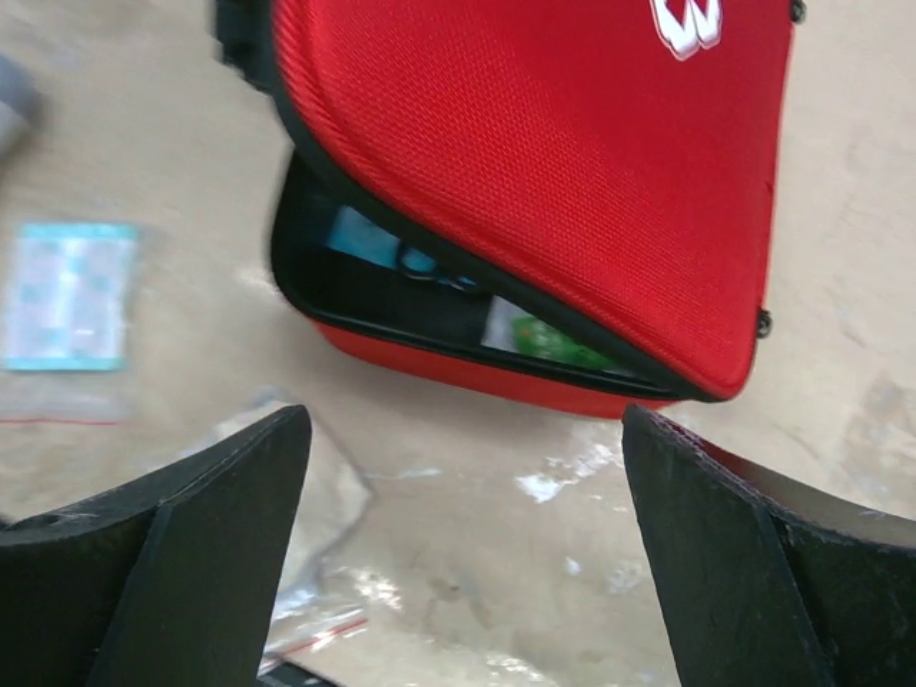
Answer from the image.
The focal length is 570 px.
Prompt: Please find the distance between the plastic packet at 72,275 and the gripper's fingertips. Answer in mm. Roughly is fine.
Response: 299

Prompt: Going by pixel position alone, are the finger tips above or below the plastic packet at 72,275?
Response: below

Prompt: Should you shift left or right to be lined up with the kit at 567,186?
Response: right

